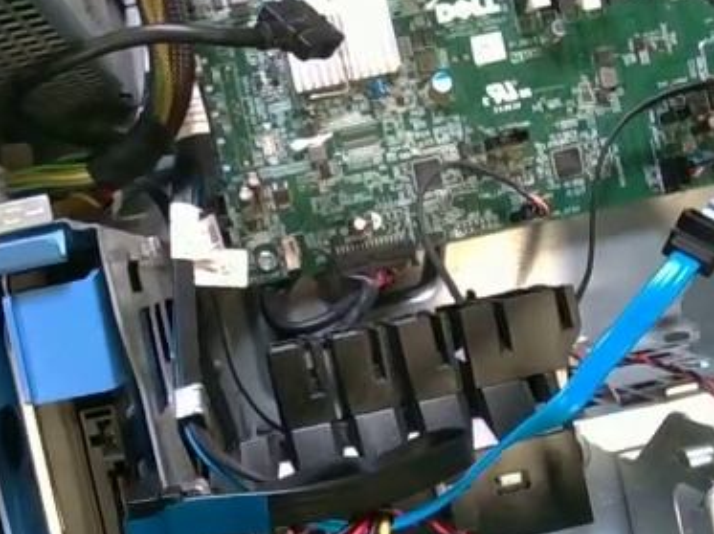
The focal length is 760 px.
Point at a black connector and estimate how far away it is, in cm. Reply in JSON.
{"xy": [293, 27], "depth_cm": 23.8}
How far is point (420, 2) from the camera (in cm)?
31.3
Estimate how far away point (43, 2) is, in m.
0.191
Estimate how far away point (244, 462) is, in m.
0.234
